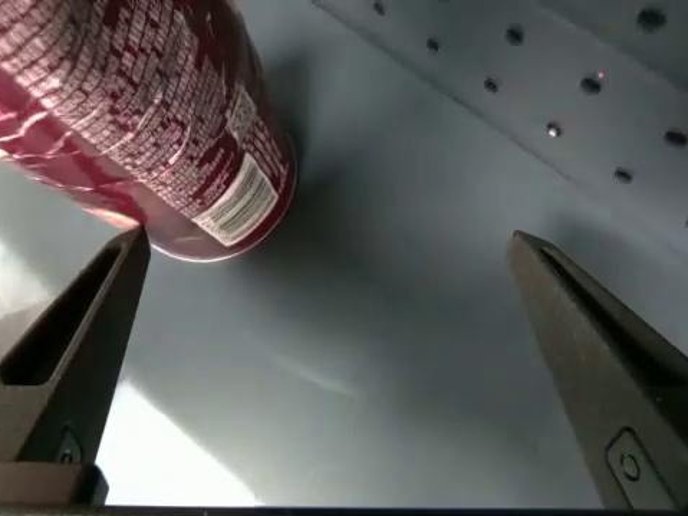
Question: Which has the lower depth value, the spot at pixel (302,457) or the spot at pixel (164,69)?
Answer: The spot at pixel (164,69) is closer to the camera.

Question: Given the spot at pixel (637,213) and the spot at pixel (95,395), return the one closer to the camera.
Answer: The spot at pixel (95,395) is nearer the lens.

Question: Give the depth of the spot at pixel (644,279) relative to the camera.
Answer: The depth is 6.7 inches.

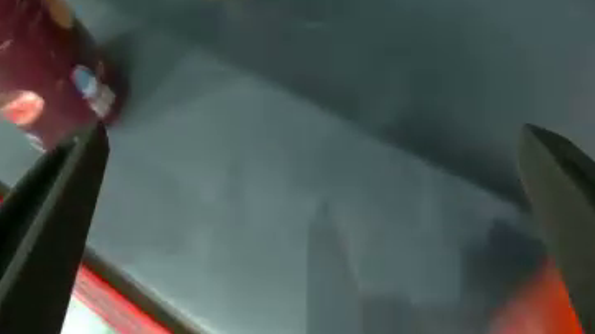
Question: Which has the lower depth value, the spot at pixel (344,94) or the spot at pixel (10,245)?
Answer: The spot at pixel (10,245) is closer to the camera.

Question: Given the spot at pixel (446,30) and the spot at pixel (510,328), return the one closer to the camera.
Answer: The spot at pixel (510,328) is nearer the lens.

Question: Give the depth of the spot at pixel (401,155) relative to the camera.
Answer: The depth is 11.3 inches.

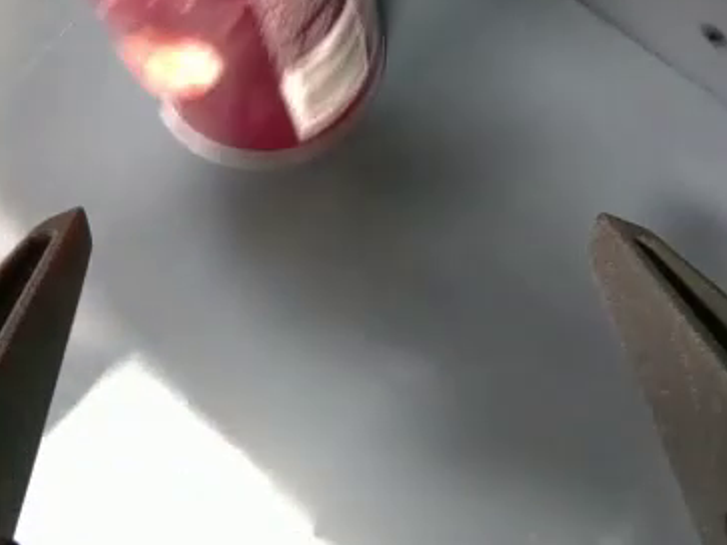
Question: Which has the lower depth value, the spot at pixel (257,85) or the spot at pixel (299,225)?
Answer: The spot at pixel (257,85) is closer to the camera.

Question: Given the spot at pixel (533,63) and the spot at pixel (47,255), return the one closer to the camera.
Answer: The spot at pixel (47,255) is nearer the lens.

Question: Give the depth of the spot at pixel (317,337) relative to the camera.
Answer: The depth is 7.4 inches.

